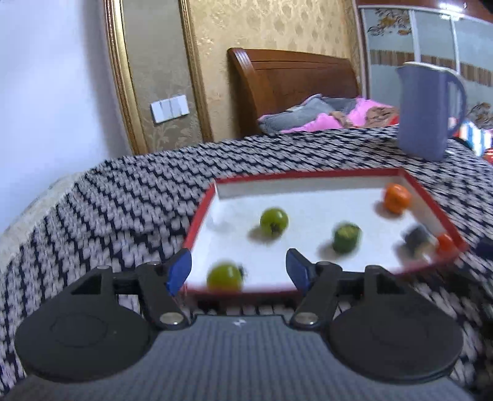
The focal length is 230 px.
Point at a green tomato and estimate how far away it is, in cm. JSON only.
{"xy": [274, 220], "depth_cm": 26.2}
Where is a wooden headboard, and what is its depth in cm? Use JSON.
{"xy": [271, 81], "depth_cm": 122.3}
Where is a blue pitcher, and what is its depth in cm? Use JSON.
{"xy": [423, 134], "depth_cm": 39.4}
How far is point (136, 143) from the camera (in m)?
0.85
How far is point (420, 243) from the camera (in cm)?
18.8
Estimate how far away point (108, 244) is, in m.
0.30
